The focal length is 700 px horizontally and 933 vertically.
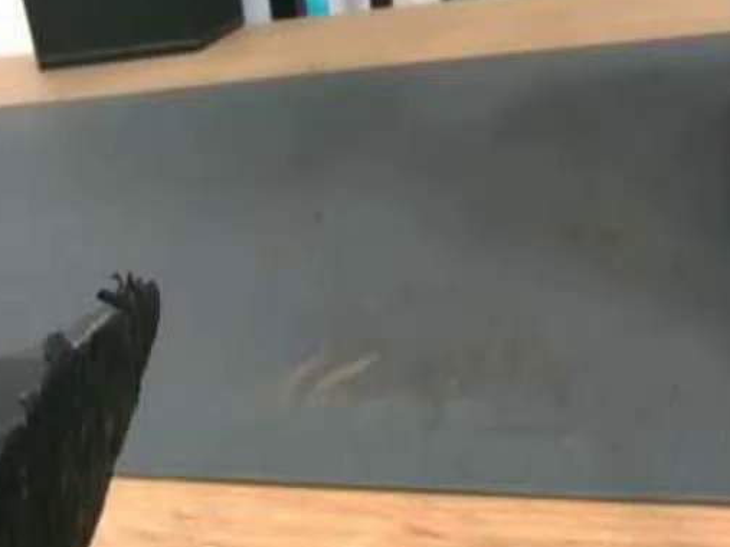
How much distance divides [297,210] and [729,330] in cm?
20.7

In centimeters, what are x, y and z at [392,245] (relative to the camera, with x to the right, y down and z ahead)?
(1.3, -0.9, 31.3)

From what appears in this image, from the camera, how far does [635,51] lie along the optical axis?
48.9 cm

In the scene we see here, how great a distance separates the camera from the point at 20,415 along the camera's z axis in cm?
8.7

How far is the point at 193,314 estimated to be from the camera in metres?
0.292

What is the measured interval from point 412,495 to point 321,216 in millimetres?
169

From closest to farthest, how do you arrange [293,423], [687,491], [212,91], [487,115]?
[687,491] < [293,423] < [487,115] < [212,91]

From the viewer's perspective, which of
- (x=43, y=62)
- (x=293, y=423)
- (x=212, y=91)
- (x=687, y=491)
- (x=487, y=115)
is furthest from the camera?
(x=43, y=62)

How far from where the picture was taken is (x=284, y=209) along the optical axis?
36.5cm

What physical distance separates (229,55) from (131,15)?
0.123 m

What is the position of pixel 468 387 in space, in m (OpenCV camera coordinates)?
(0.034, 0.028, 0.226)

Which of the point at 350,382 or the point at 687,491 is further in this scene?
the point at 350,382

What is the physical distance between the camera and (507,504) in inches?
7.41

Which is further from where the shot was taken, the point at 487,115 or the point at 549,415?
the point at 487,115

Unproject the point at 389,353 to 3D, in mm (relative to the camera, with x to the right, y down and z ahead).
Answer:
(9, 21, 248)

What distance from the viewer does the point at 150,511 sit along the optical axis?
0.210m

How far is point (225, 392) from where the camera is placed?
0.810 ft

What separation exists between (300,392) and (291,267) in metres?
0.079

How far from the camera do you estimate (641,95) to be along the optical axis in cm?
41.6

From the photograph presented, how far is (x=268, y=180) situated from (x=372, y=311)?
14.7cm

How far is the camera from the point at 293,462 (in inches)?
8.41

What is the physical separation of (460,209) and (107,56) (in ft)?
1.852

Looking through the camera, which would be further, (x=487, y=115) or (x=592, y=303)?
(x=487, y=115)
